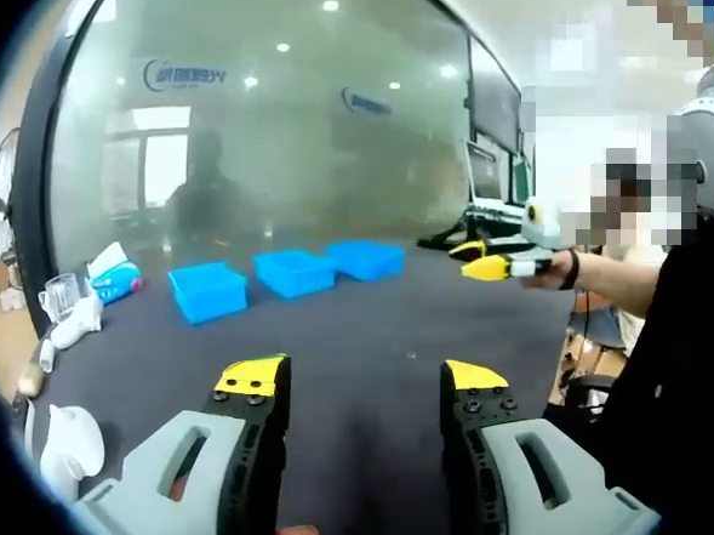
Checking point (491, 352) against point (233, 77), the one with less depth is point (491, 352).
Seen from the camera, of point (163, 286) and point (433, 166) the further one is point (433, 166).
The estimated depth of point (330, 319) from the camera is 0.38 m.
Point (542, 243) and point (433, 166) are 0.94 m apart.
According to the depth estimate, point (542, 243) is 0.29 m from the camera.
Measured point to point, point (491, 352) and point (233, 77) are 0.82 m apart.
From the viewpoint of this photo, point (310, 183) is 0.75 m away.
